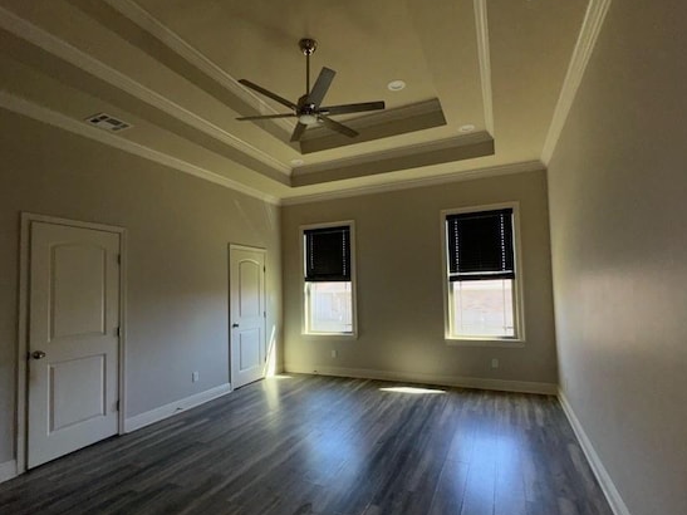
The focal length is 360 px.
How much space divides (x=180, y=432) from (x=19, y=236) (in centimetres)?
231

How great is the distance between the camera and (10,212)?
2.98 metres

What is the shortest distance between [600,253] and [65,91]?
13.5ft

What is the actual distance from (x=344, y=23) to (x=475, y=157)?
2574 millimetres

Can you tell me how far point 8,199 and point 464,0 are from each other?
12.2 ft

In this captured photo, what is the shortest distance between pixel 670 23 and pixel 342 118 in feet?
11.7

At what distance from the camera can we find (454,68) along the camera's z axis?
9.97 feet

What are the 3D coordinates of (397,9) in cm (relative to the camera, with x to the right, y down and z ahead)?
(40, -183, 277)

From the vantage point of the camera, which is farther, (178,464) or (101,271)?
(101,271)

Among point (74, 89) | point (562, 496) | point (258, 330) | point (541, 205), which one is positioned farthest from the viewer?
point (258, 330)

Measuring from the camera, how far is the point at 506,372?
16.1ft

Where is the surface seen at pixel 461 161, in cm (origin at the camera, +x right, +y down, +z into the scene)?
(156, -126, 488)

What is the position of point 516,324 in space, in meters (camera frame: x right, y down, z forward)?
(2.37, 0.93, 4.98)

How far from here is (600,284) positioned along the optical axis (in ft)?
8.06

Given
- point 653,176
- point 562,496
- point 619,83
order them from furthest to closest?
1. point 562,496
2. point 619,83
3. point 653,176

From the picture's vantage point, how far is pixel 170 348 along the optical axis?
169 inches

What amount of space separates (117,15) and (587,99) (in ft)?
11.0

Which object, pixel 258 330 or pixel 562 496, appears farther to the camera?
pixel 258 330

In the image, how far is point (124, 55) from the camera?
111 inches

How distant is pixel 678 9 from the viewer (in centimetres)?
134

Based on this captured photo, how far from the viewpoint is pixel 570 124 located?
3214 millimetres

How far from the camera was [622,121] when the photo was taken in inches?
76.3

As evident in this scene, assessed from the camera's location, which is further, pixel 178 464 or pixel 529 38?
pixel 178 464
